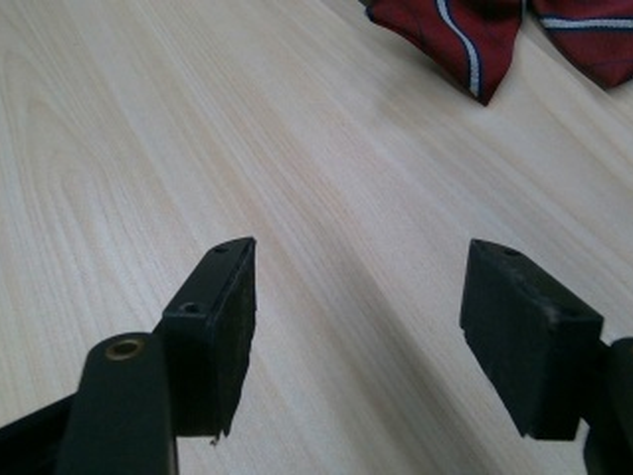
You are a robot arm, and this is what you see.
**Question:** If I'm looking through this camera, how far away is point x=495, y=54 in cm? No need to be exact.
**Answer:** 17 cm

**Question:** camera to point x=309, y=50 distance pls
(Unit: cm) No need to be exact.
**Answer:** 20 cm

**Question:** Using depth, how far is point x=517, y=22 from point x=487, y=121 in cm? No need to be exact.
**Answer:** 5 cm

**Question:** Work out how far point x=442, y=76 is from the camera's viewpoint. (Unit: cm) No need to be exact.
**Answer:** 18 cm

**Question:** Determine the distance from point x=473, y=222 to point x=309, y=50. (Unit: cm) No need to be exact.
**Answer:** 11 cm

**Question:** how far away is point x=495, y=54 from point x=612, y=111
(Unit: cm) No need to be exact.
**Answer:** 5 cm

**Question:** Point x=612, y=111 — depth in cm? No need to be exact.
**Answer:** 17 cm

